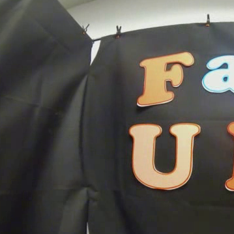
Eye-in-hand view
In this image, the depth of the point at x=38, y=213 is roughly 0.74 metres.
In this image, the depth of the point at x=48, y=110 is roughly 0.94 metres.
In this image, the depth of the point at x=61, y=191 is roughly 0.88 metres.
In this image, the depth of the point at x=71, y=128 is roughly 1.04 metres.
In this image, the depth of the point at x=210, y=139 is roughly 0.78 metres.
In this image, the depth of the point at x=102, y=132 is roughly 1.08 metres.
